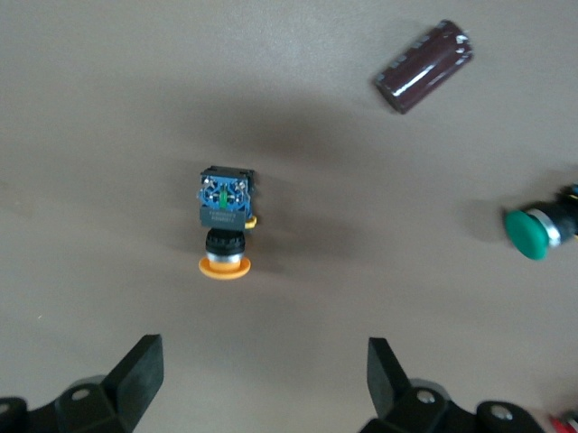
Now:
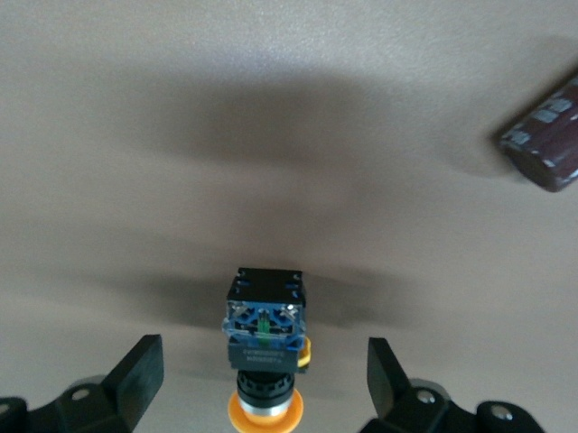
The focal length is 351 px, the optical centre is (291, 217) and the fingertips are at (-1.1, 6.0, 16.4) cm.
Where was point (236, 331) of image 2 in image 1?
[205, 198]
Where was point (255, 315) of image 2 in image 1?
[218, 187]
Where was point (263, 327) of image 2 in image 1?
[223, 196]
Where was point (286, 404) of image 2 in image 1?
[238, 257]
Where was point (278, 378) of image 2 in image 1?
[232, 236]
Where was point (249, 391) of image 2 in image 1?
[213, 245]
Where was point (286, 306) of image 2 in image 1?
[238, 181]
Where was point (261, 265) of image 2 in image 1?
[226, 164]
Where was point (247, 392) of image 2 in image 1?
[211, 246]
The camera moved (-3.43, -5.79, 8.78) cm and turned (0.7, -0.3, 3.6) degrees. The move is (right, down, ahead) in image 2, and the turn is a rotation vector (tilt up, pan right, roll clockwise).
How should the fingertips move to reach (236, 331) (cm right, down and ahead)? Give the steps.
Same point in image 1: (205, 198)
Lens distortion: small
With the camera's turn undone = (205, 198) rotated by (-0.7, 0.3, -3.6) degrees = (206, 208)
Shift in y = 208 - 331 = -123 px
Pixels from centre = 208 - 217 = -9 px
Depth = (focal length * move down - pixels from centre * move ahead) / shift = (351 * (-5.79) - (-9) * 8.78) / (-123) = (-2032.29 - (-79.02)) / (-123) = -1953.27 / (-123) = 15.9 cm
Right of the camera = (x - centre x) * depth / focal length = (236 - 291) * 15.9 / 351 = -2.5 cm
Down from the camera = (y - centre y) * depth / focal length = (331 - 217) * 15.9 / 351 = 5.2 cm
From the fingertips = (right, down, depth) - fingertips = (-2.5, 5.2, 15.9) - (-1.1, 6.0, 16.4) = (-1.4, -0.8, -0.5) cm
Would the fingertips close on that exact spot? yes
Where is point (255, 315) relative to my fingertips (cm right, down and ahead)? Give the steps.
Same point in image 1: (218, 187)
Lens distortion: small
With the camera's turn undone = (218, 187) rotated by (-0.7, 0.3, -3.6) degrees = (218, 196)
Shift in y = 196 - 315 = -119 px
Pixels from centre = 196 - 217 = -21 px
Depth = (focal length * move down - pixels from centre * move ahead) / shift = (351 * (-5.79) - (-21) * 8.78) / (-119) = (-2032.29 - (-184.38)) / (-119) = -1847.91 / (-119) = 15.5 cm
Right of the camera = (x - centre x) * depth / focal length = (255 - 291) * 15.5 / 351 = -1.6 cm
Down from the camera = (y - centre y) * depth / focal length = (315 - 217) * 15.5 / 351 = 4.3 cm
From the fingertips = (right, down, depth) - fingertips = (-1.6, 4.3, 15.5) - (-1.1, 6.0, 16.4) = (-0.5, -1.7, -0.9) cm
Would the fingertips close on that exact spot? maybe
